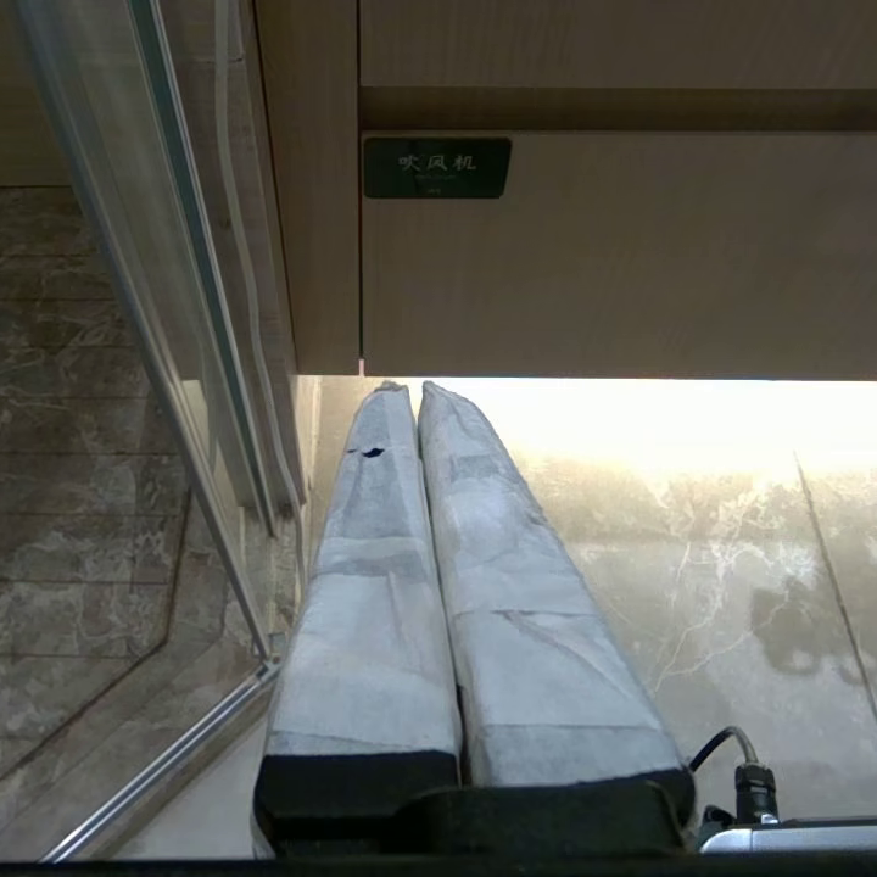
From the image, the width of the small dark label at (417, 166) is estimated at 40 mm.
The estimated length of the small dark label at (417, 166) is 93 mm.
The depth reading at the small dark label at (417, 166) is 511 mm.
